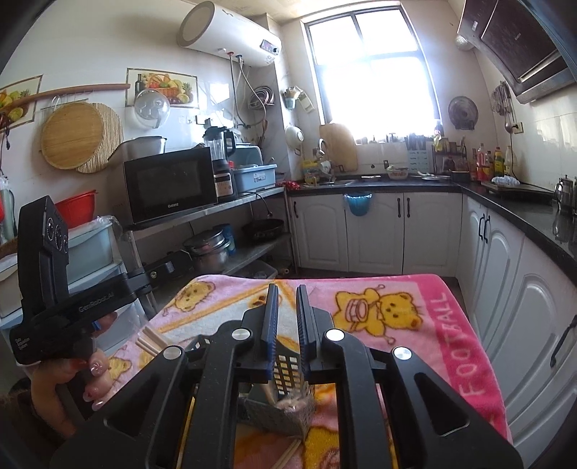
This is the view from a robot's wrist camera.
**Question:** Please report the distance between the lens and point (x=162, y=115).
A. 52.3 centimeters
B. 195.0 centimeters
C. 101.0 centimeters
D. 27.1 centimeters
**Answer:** C. 101.0 centimeters

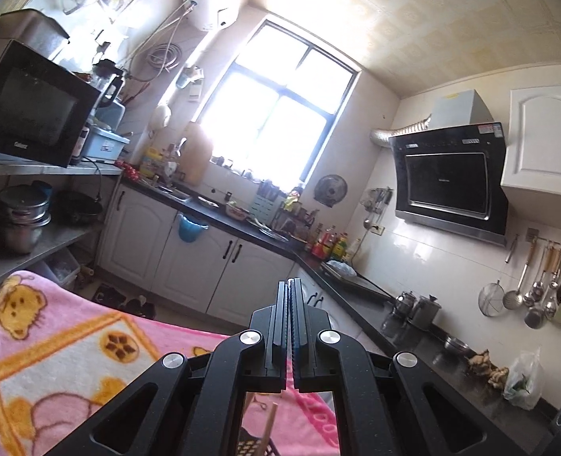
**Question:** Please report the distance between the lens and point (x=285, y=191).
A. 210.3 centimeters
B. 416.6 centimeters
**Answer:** A. 210.3 centimeters

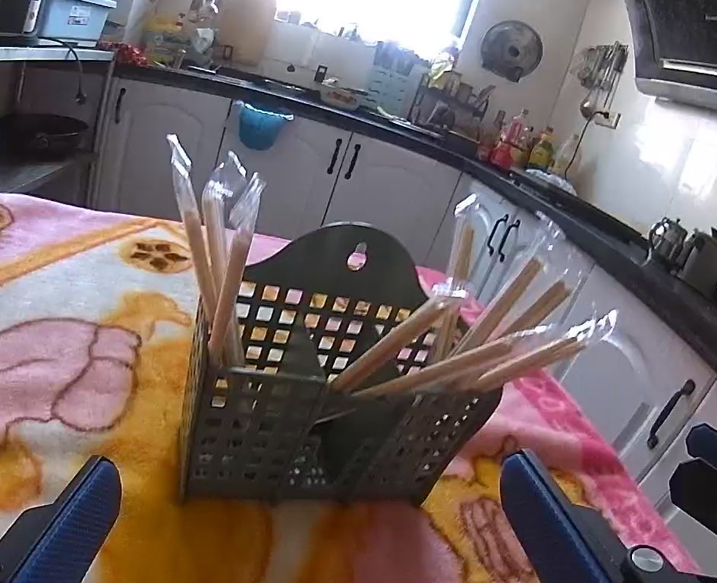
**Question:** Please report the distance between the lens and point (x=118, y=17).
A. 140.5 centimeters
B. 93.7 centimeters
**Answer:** A. 140.5 centimeters

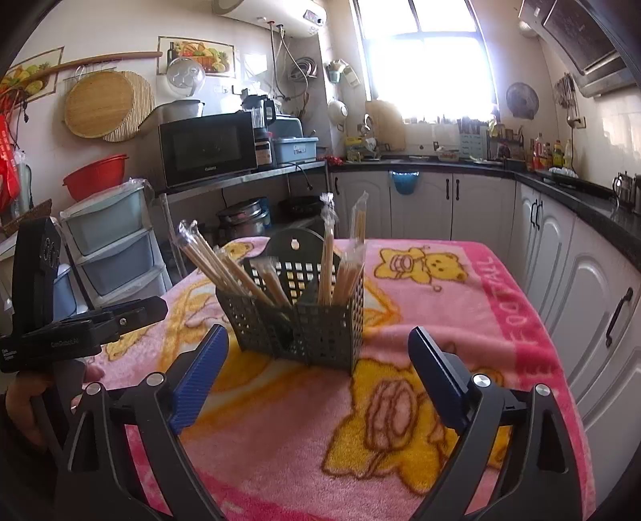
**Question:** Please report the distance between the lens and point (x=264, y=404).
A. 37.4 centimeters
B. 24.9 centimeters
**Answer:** B. 24.9 centimeters

